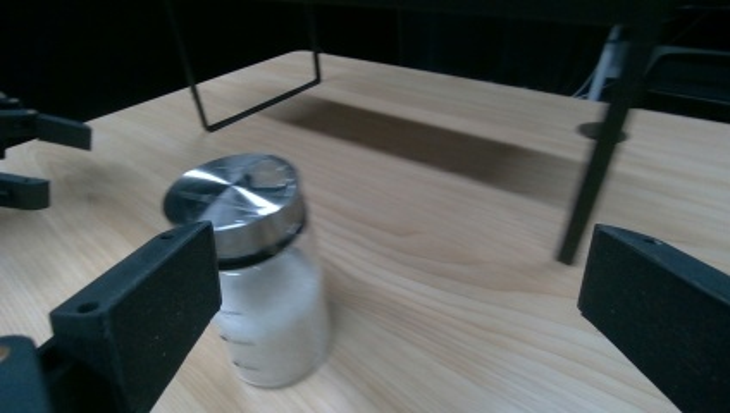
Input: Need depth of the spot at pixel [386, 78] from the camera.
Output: About 62.6 centimeters
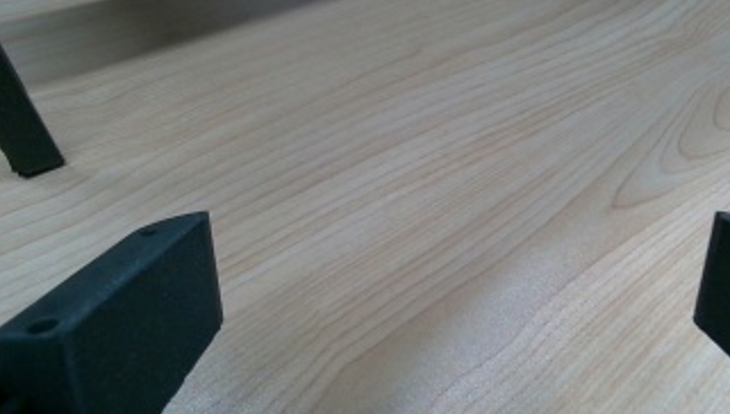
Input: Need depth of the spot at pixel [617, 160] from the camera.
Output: About 24.1 centimeters
